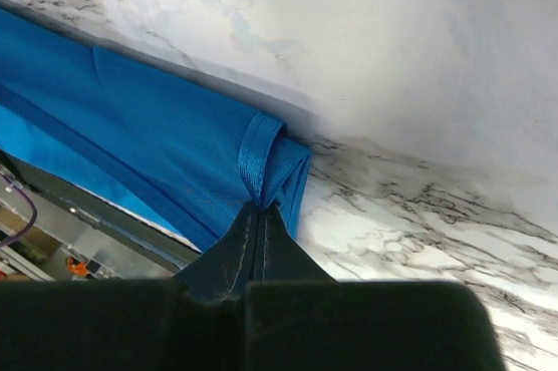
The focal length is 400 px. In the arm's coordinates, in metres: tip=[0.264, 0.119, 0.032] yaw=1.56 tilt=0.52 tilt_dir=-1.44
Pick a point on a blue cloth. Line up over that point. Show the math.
Blue cloth: pixel (160, 144)
Spot straight below the gripper: (287, 172)
Gap right in the picture ≈ -0.047 m
Gap up in the picture ≈ 0.010 m
Picture right, in the arm's axes = (cos(yaw), sin(yaw)) = (cos(1.56), sin(1.56)) = (0.011, 1.000)
Picture up, in the arm's axes = (-sin(yaw), cos(yaw)) = (-1.000, 0.011)
Move = gap right × picture right + gap up × picture up = -0.047 × (0.011, 1.000) + 0.010 × (-1.000, 0.011) = (-0.011, -0.047) m
Goal = tip + move = (0.264, 0.119) + (-0.011, -0.047) = (0.253, 0.072) m
Distance to move = √((-0.011)² + (-0.047)²) = 0.048 m
Already lined up (within 0.02 m)? 0.048 ≥ 0.02, so no
